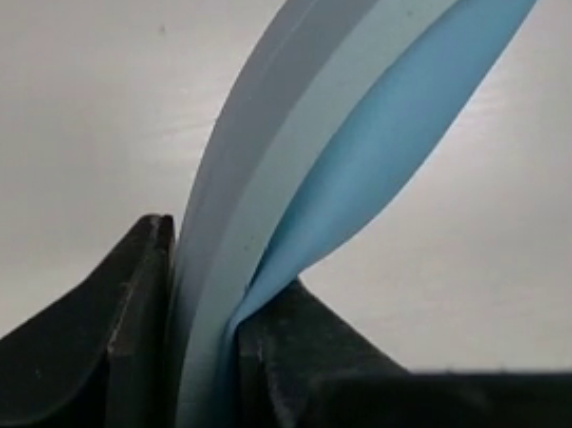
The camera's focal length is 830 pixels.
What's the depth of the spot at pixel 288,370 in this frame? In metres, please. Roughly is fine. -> The depth is 0.08 m.
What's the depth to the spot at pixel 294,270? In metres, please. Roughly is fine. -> I'd say 0.11 m.
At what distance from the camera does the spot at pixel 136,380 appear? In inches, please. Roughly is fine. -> It's 4 in away.
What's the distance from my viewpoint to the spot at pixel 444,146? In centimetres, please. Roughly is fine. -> Roughly 46 cm from the viewpoint.
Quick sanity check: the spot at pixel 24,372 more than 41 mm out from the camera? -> Yes.
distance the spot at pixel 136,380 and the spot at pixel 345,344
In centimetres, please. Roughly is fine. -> Best guess: 2 cm.
